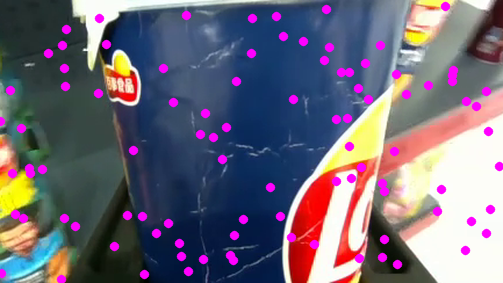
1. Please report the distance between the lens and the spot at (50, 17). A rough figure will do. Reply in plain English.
Roughly 46 centimeters.
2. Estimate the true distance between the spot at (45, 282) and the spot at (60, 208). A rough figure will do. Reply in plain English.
About 10 centimeters.
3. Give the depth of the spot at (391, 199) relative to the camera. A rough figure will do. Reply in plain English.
86 centimeters.
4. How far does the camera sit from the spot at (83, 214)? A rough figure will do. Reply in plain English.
The camera is 36 centimeters from the spot at (83, 214).
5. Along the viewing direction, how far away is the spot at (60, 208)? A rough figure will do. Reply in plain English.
The camera is 36 centimeters from the spot at (60, 208).
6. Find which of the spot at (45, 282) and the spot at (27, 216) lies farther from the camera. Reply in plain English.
My answer is the spot at (45, 282).
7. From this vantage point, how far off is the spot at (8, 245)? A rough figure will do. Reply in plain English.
Close to 24 centimeters.
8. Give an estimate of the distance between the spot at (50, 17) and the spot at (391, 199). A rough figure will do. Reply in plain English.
It comes to 74 centimeters.
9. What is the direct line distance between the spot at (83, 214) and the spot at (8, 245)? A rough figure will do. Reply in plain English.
Estimated: 12 centimeters.
